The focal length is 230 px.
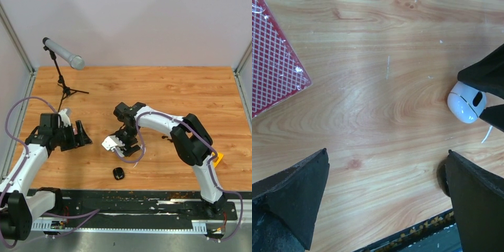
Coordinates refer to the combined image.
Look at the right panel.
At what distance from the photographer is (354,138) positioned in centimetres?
23.1

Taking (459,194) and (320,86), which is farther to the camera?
(320,86)

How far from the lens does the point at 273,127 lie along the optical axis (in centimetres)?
19.4

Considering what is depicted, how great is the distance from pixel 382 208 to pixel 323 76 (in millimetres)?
168

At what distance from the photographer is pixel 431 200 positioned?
312 millimetres

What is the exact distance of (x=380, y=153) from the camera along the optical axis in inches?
9.89

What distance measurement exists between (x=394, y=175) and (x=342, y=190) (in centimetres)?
6.4

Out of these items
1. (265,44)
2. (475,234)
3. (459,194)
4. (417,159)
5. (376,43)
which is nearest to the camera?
(475,234)

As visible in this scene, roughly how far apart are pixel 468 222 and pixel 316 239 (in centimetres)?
19.2

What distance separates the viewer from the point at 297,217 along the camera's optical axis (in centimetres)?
9.9

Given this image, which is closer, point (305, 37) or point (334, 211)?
point (305, 37)

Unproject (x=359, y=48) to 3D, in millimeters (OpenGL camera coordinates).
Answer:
(-17, 70, -208)

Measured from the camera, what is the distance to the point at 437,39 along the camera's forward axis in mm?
243

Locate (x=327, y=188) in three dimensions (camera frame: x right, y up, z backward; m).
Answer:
(-0.051, -0.064, -0.233)

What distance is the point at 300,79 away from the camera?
0.569 feet

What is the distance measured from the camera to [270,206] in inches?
2.97

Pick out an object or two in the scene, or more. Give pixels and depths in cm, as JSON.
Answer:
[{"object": "white case", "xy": [466, 102], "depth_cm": 25.7}]

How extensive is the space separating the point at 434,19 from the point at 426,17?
0.039 feet
